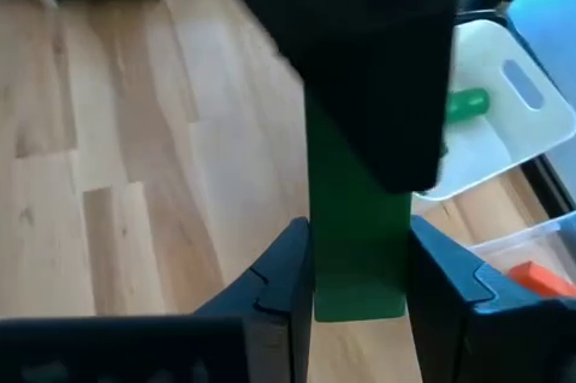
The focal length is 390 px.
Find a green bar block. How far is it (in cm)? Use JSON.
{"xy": [357, 257], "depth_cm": 9.6}
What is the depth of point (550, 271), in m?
0.34
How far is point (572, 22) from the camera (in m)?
2.17
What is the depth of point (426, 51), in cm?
6.4
